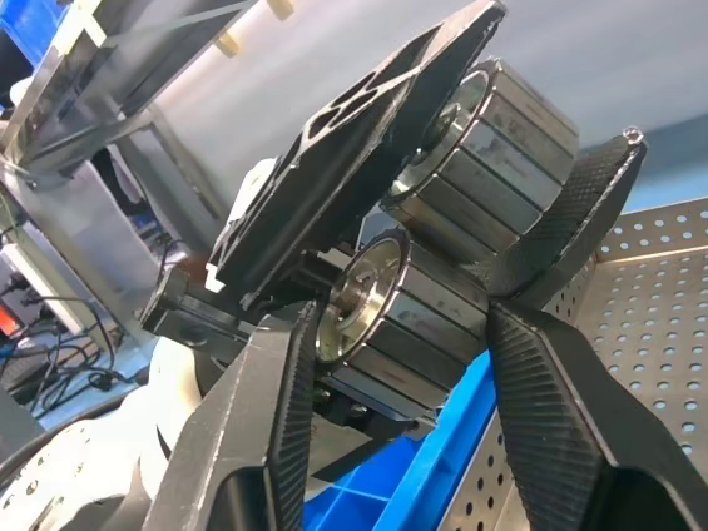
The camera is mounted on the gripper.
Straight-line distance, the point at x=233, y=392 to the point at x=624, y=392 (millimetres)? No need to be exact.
53 mm
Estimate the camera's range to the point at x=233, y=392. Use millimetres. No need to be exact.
68 mm
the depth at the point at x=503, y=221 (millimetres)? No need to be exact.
87 mm
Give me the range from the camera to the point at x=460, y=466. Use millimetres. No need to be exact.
254 mm
